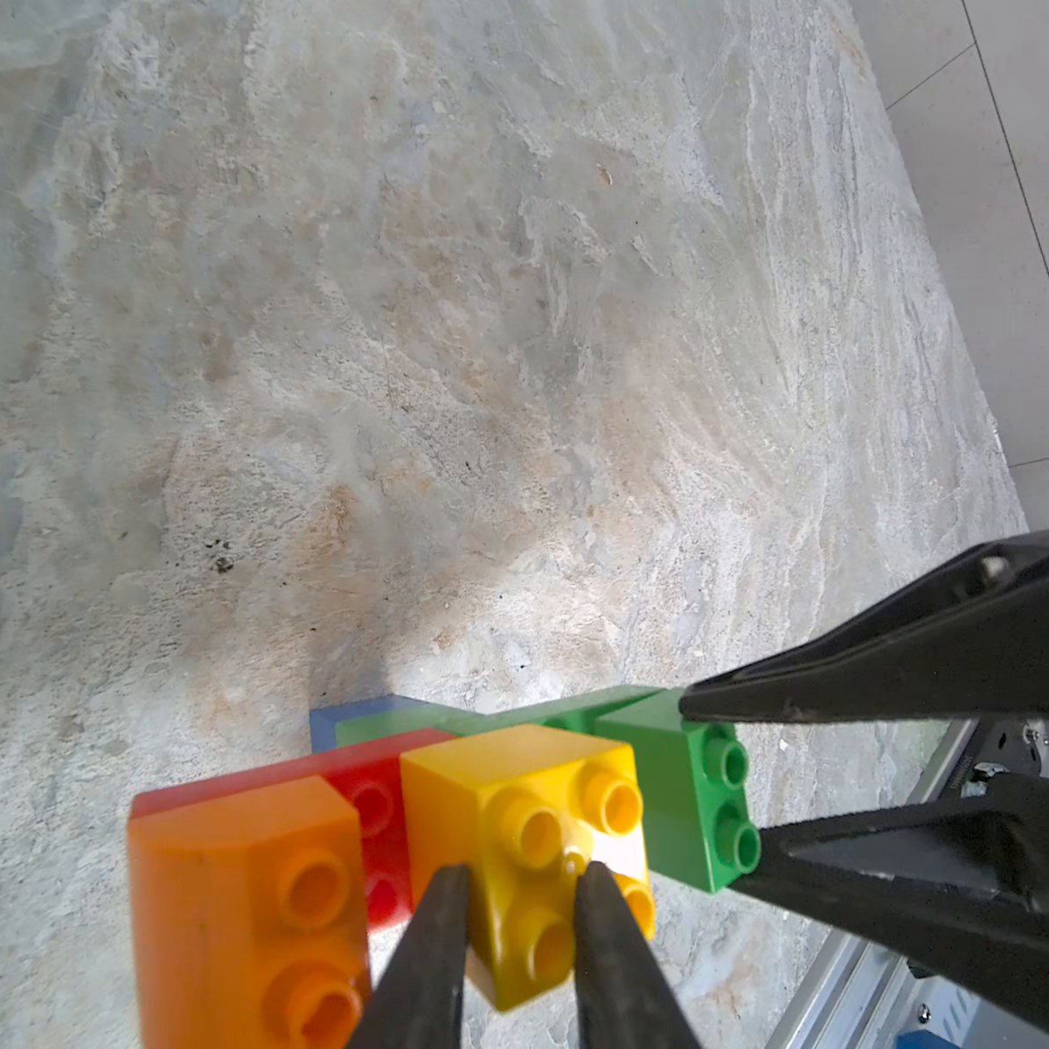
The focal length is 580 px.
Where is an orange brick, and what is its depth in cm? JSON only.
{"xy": [246, 879], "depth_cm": 7.4}
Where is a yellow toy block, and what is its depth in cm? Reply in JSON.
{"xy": [521, 802], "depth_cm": 8.6}
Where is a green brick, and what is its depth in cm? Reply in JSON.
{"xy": [690, 755], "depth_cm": 12.2}
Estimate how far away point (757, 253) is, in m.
0.36
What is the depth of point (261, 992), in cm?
7.3
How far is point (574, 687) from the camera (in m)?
0.26
